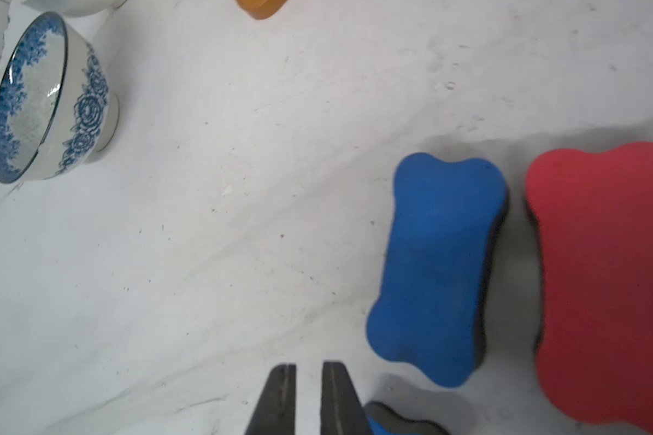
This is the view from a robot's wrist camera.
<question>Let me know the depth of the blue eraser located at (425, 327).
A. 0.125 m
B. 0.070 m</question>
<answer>A. 0.125 m</answer>
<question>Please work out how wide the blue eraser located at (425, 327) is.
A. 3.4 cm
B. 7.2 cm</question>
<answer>A. 3.4 cm</answer>
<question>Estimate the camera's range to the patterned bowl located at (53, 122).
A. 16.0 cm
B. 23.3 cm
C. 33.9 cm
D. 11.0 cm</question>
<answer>B. 23.3 cm</answer>
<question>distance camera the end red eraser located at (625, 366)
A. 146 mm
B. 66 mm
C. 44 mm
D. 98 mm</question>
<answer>D. 98 mm</answer>
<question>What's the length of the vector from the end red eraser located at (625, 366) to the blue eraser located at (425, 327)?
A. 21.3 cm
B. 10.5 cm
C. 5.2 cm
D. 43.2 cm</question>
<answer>C. 5.2 cm</answer>
